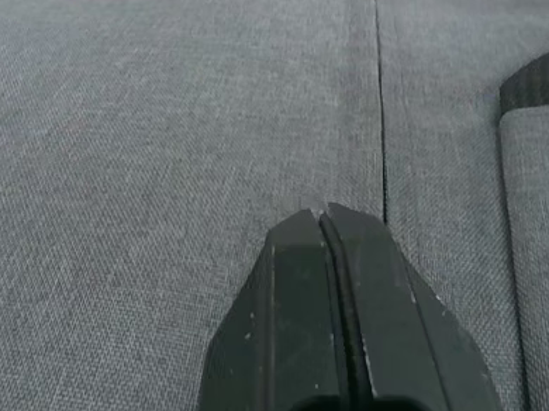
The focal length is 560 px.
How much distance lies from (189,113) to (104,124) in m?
0.02

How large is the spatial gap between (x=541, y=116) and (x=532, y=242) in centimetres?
3.8

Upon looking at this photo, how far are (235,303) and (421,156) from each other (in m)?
0.06

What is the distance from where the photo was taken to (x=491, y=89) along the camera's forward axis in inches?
5.33

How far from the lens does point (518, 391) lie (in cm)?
8.2

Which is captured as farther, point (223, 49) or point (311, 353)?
point (223, 49)

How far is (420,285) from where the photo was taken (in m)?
0.07

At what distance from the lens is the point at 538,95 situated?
0.419 feet

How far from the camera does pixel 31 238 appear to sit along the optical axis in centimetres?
10.9

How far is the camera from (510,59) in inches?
5.71

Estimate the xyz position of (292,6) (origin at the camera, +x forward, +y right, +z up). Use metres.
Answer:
(0.179, 0.006, 0.065)

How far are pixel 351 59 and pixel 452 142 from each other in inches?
1.64

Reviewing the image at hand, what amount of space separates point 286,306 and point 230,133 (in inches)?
2.69

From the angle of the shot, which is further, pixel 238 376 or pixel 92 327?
pixel 92 327

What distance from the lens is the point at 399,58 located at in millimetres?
147

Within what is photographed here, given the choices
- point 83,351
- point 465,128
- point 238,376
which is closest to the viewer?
point 238,376

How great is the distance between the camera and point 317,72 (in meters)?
0.15

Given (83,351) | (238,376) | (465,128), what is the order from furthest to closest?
(465,128)
(83,351)
(238,376)

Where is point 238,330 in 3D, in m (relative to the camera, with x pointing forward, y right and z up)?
(0.067, -0.004, -0.015)

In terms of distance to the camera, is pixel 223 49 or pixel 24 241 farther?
pixel 223 49

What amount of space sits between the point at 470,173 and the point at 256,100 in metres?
0.05

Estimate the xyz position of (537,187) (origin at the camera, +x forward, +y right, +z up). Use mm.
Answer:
(105, 50, 3)

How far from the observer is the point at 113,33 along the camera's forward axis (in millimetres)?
168
